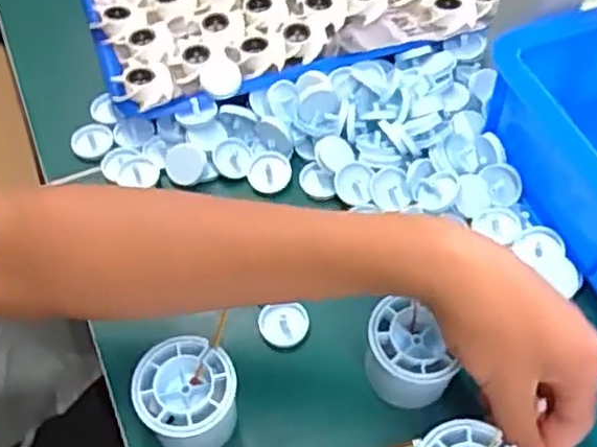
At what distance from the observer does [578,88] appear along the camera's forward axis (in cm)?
52.2

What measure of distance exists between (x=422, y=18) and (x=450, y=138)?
12.6 cm

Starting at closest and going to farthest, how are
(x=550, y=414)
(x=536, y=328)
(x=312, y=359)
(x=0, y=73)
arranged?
1. (x=536, y=328)
2. (x=550, y=414)
3. (x=312, y=359)
4. (x=0, y=73)

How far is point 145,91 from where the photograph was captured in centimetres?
51.5

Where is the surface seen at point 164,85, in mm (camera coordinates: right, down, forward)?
(-101, -104, 525)

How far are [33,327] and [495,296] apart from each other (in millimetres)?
1040

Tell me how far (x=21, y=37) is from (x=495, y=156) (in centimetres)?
66.7

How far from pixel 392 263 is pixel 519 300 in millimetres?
61

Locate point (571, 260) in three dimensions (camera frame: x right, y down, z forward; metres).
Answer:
(0.178, 0.024, 0.469)

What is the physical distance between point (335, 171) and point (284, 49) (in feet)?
0.373

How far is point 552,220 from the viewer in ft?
1.596

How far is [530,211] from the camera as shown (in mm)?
491

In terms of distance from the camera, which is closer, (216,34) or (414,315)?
(414,315)

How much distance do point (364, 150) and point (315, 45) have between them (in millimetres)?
99

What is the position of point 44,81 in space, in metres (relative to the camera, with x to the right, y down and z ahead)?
(-0.345, -0.193, 0.939)

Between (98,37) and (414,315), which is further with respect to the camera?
(98,37)

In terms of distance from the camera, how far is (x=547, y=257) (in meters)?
0.461

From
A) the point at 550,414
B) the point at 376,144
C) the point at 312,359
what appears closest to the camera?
the point at 550,414

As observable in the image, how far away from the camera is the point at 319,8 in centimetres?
56.8

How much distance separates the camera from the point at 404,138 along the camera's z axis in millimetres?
508

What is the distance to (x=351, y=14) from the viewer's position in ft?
1.882

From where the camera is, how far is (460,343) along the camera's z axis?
0.344 m

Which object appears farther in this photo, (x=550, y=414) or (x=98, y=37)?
(x=98, y=37)
